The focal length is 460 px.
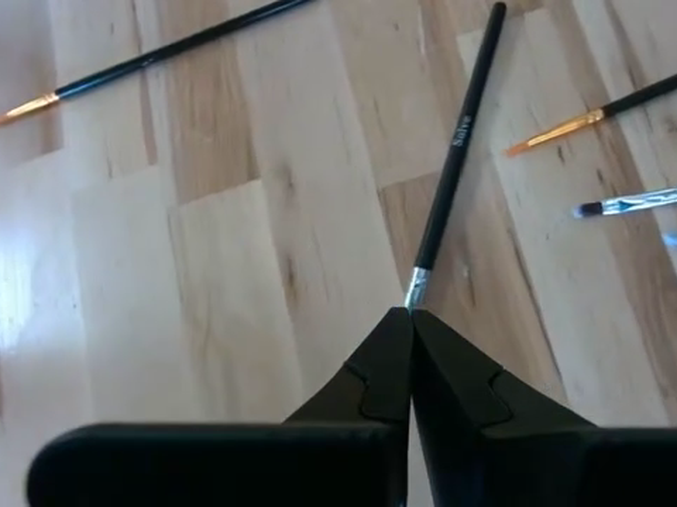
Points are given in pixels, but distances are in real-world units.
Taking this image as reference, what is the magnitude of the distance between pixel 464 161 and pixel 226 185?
95mm

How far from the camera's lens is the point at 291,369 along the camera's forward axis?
0.171 metres

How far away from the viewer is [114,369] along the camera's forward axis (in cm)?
19.2

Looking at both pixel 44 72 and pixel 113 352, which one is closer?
pixel 113 352

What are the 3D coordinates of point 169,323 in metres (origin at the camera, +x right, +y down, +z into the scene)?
(-0.067, 0.028, 0.188)

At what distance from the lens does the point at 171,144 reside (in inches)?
7.93

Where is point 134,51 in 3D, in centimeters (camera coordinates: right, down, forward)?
(-9.2, -9.2, 21.5)

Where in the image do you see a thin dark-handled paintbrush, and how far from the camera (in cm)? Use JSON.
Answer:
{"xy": [453, 152], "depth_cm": 16.4}

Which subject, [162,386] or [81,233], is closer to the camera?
[162,386]

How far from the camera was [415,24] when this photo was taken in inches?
7.00

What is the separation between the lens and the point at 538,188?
0.508ft

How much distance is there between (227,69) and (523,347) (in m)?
0.163

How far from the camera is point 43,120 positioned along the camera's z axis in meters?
0.224

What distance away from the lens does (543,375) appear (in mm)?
145

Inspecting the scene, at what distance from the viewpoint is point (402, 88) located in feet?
0.575

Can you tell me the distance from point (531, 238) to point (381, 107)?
0.075 meters

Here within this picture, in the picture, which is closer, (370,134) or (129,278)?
(370,134)
